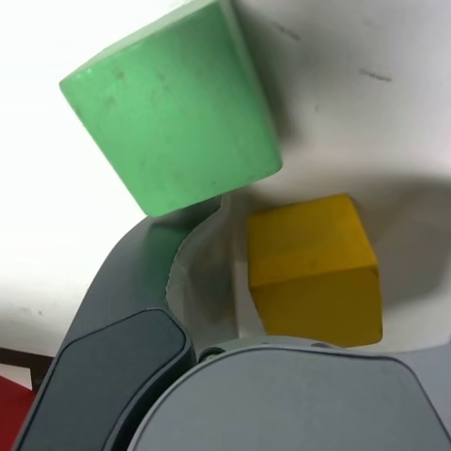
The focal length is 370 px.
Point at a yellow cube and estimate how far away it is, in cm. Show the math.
Position in the image: (315, 287)
Edges: (251, 289), (376, 264)
Apparent size = sqrt((376 - 251)^2 + (289 - 264)^2) = 127 px
Real size ≈ 3.8 cm
Distance = focal length * real size / apparent size = 370 * 3.8 / 127 = 11.1 cm
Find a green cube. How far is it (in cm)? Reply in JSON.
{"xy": [168, 101], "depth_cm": 8.3}
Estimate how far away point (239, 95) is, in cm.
8.2
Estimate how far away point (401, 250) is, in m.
0.157
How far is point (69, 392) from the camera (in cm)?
6.3
